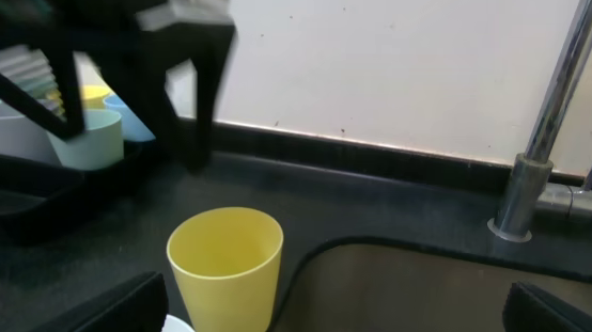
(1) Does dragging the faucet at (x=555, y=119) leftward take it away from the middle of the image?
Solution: no
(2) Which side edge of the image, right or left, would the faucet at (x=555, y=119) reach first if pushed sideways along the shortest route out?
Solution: right
